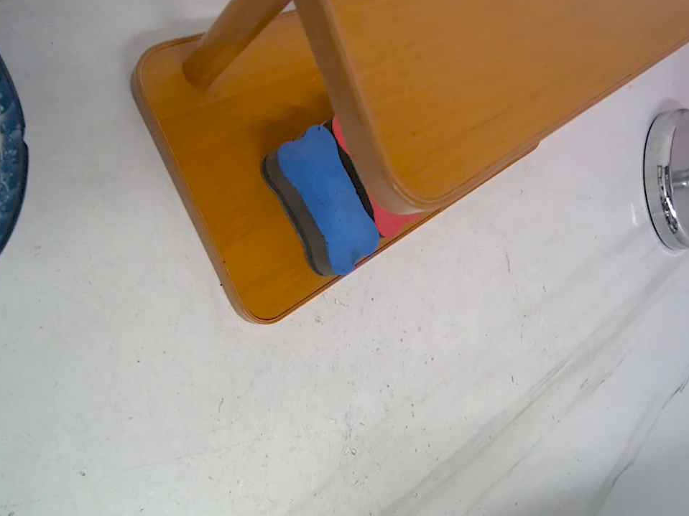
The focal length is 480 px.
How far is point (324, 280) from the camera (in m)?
0.272
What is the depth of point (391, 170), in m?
0.125
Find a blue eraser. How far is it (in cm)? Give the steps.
Pixel: (307, 176)
Opposite edges: (291, 141), (355, 266)
Size in pixels = sqrt((355 - 291)**2 + (266 - 141)**2) = 140 px
True size ~ 6.9 cm
Depth = focal length * true size / size in pixels = 480 * 6.9 / 140 = 23.7 cm
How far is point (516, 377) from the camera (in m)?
0.384
